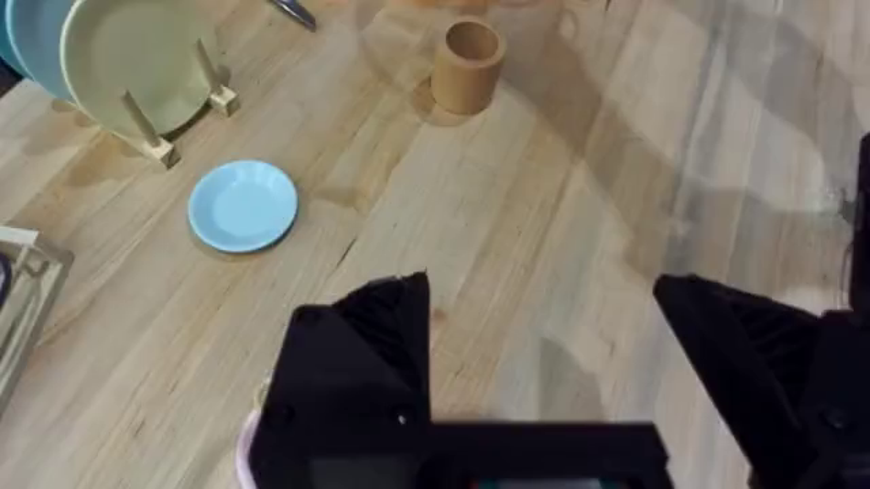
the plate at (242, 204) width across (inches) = 3.1
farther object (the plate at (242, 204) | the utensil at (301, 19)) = utensil
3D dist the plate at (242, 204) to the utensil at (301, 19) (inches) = 8.0
